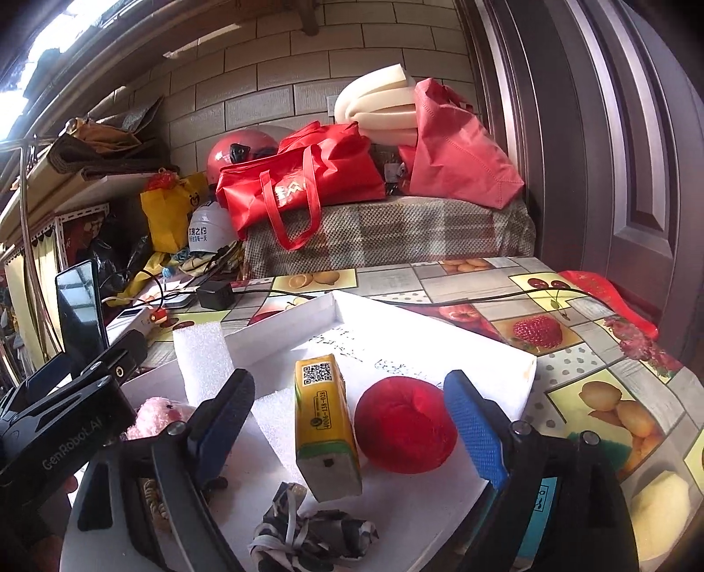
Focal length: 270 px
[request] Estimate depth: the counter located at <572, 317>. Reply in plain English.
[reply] Looks like 28.2 cm.
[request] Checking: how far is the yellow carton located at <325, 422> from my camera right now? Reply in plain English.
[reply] Somewhere near 11.3 cm.
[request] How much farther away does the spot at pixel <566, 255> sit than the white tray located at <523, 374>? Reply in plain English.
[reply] It's 38.9 cm farther away.
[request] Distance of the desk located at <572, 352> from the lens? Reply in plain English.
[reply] Roughly 22.5 cm from the viewpoint.
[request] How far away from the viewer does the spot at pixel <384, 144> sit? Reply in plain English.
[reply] I'd say 67.3 cm.
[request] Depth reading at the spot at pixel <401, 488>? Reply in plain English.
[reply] It's 13.8 cm away.
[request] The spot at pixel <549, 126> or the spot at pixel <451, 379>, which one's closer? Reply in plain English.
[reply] The spot at pixel <451, 379> is the nearer one.
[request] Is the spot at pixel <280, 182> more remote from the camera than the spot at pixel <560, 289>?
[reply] yes
